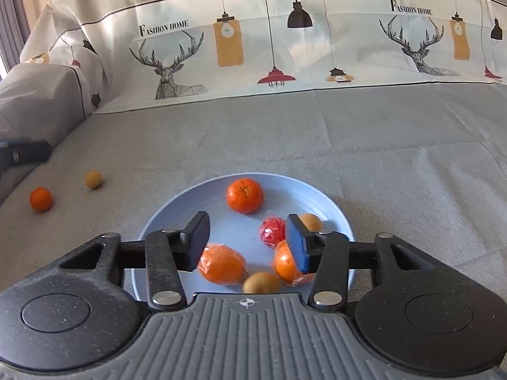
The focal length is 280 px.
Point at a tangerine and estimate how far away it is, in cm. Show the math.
Location: (245, 196)
Edges: (226, 196), (263, 196)
Span in pixels = 263 - 226 = 37 px
True span ≈ 3.9 cm
Distance from the camera = focal length × true span / span in pixels = 280 × 3.9 / 37 = 29.5 cm
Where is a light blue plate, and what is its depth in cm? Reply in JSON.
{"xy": [287, 196], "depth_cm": 28.8}
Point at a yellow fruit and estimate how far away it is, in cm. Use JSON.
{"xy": [261, 283], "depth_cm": 19.6}
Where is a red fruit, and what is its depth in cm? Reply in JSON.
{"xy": [271, 230], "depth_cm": 24.0}
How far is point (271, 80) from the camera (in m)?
0.57
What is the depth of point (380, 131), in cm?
38.1
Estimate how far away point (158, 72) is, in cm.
63.3
